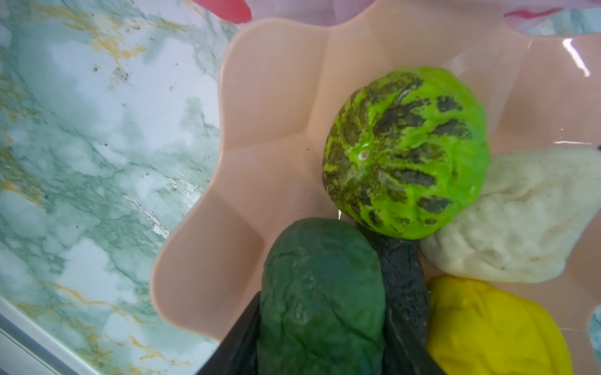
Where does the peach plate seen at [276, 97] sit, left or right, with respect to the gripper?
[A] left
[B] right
[A] left

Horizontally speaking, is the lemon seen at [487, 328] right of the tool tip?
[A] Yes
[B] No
[A] Yes

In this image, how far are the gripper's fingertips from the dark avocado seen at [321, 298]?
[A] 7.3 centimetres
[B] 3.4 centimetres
[B] 3.4 centimetres

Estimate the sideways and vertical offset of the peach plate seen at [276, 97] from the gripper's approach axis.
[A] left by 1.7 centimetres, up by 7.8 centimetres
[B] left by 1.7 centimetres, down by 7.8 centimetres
[A] left by 1.7 centimetres, up by 7.8 centimetres

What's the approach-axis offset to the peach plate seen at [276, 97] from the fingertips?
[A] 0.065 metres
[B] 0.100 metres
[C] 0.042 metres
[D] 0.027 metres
[C] 0.042 metres

